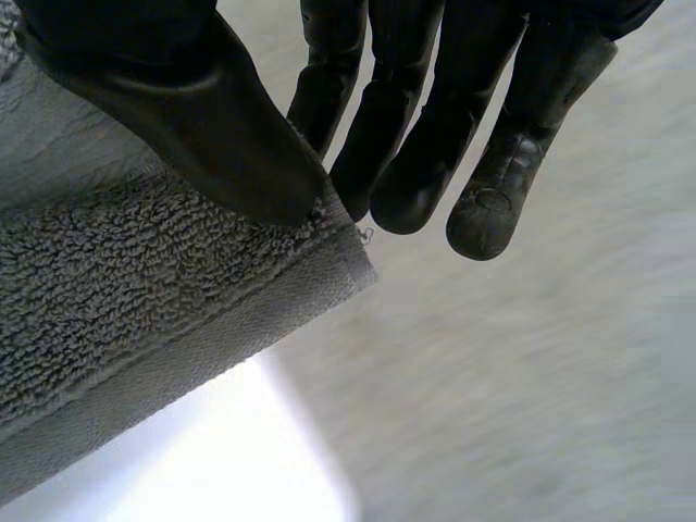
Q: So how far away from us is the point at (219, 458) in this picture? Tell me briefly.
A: Roughly 49.4 cm.
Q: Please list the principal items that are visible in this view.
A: Black robotic fingers, a cloth, and a bright white surface.
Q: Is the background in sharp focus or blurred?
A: It is blurred.
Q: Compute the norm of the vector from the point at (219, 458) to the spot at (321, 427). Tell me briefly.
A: Best guess: 18.9 cm.
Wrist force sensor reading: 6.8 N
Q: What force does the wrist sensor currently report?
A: The wrist sensor reports a force of 6.8 N.
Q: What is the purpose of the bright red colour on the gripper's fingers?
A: The fingers are black, not red.
